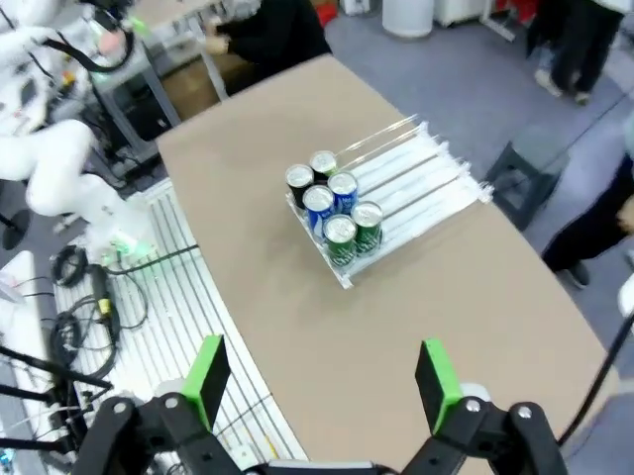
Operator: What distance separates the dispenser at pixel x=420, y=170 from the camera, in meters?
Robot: 0.770 meters
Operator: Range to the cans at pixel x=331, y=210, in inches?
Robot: 24.3 inches
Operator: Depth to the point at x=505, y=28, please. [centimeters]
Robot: 233.1 centimeters
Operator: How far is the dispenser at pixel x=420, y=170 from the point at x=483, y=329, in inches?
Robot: 14.7 inches
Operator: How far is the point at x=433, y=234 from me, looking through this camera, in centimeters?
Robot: 70.1 centimeters
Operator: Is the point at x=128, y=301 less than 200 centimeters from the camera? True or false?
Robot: true
